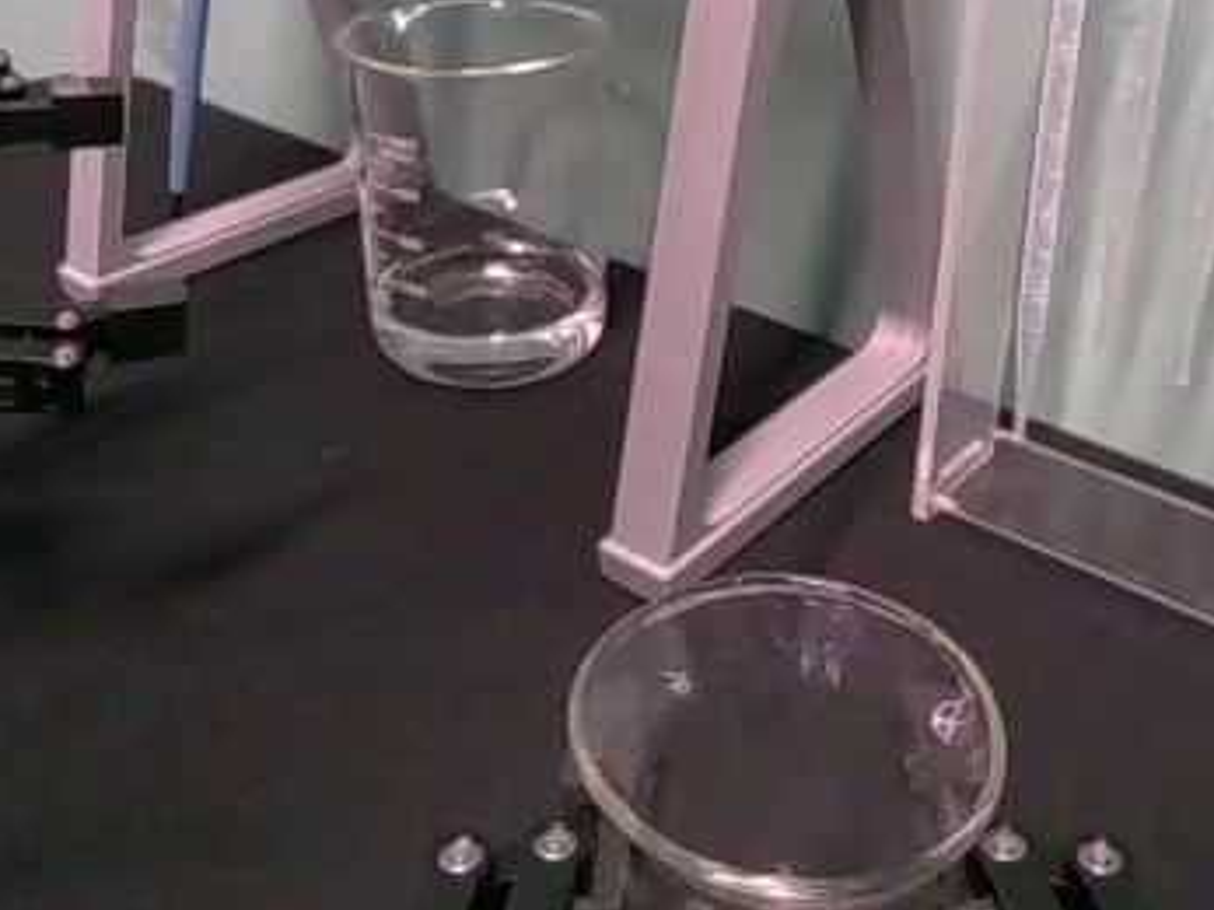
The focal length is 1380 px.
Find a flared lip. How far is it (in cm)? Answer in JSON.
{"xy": [593, 29], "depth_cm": 47.3}
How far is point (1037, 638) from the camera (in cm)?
36.7
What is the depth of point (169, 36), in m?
0.660
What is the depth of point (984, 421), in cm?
42.9
